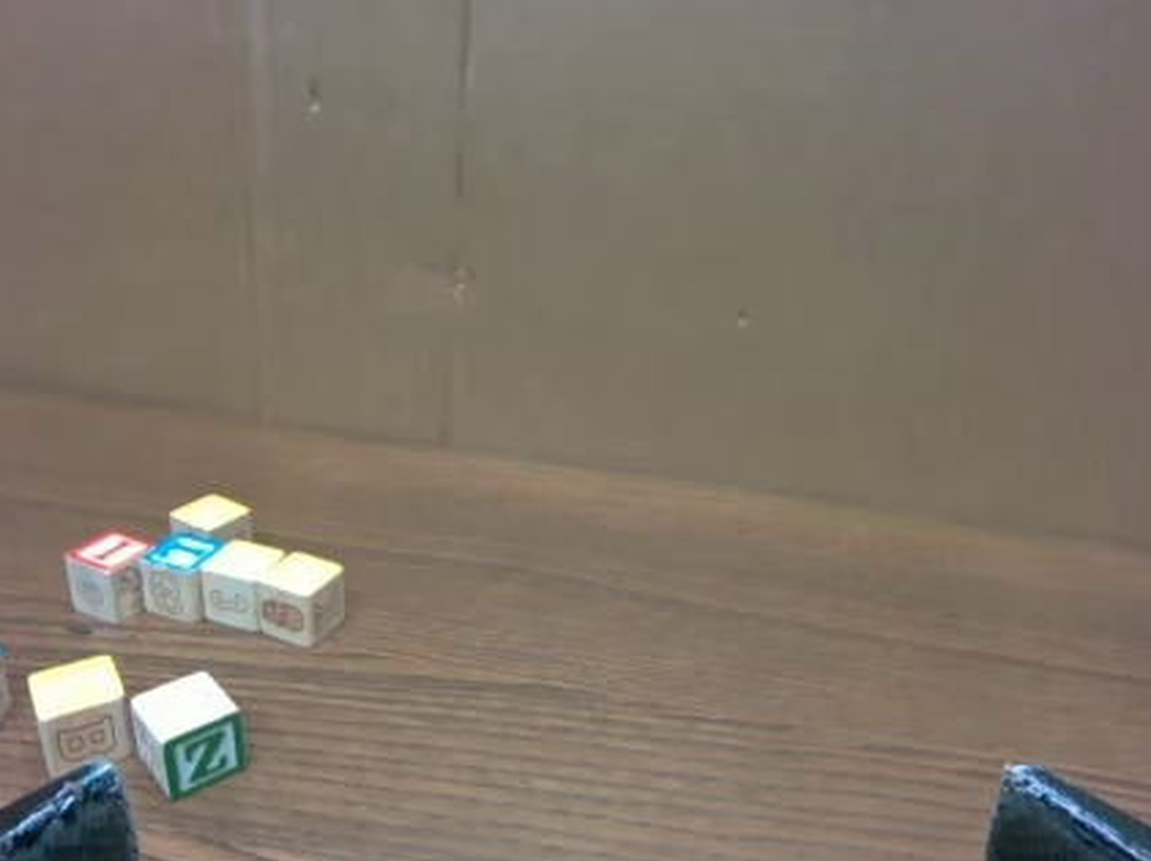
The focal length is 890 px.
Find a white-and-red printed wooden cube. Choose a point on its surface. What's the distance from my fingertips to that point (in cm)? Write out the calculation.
Where the fingertips would meet: pixel (553, 814), depth ≈ 9.5 cm
White-and-red printed wooden cube: pixel (105, 575), depth ≈ 41.5 cm
Forward = object depth − fingertip depth = 41.5 − 9.5 = 32.0 cm
Right of the fingertips ≈ -21.1 cm
Down from the fingertips ≈ 0.6 cm
Total distance = √(forward² + right² + down²) = √(32.0² + (-21.1)² + 0.6²) = 38.3 cm
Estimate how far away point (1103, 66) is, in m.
0.488
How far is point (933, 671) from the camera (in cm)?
44.6
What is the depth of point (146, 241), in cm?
63.0
